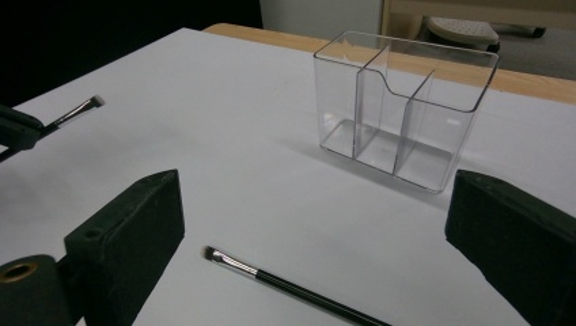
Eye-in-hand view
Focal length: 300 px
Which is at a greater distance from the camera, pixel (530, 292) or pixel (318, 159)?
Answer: Of pixel (530, 292) and pixel (318, 159), the one farther from the camera is pixel (318, 159).
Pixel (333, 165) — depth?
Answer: In this image, the depth of pixel (333, 165) is roughly 11.5 inches.
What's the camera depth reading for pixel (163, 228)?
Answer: Along the camera's viewing axis, pixel (163, 228) is 3.1 inches out.
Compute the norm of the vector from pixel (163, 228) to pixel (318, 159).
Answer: Measured in 3D, the distance from pixel (163, 228) to pixel (318, 159) is 9.1 inches.
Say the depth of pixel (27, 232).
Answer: The range from the camera to pixel (27, 232) is 10.8 inches.
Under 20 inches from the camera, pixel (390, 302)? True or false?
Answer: true
